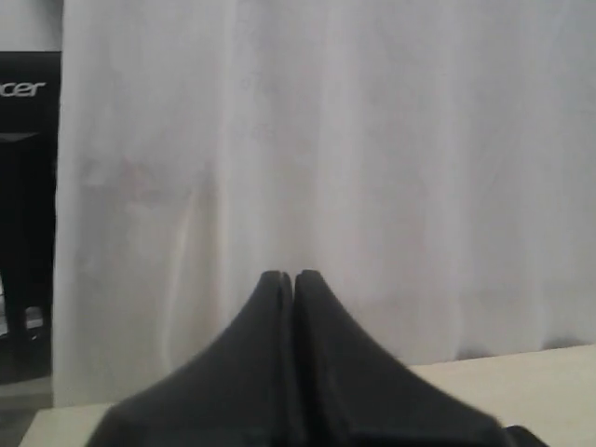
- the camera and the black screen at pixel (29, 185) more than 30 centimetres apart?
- Yes.
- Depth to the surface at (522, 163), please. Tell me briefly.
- It's about 82.5 centimetres away.
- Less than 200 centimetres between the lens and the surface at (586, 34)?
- Yes.
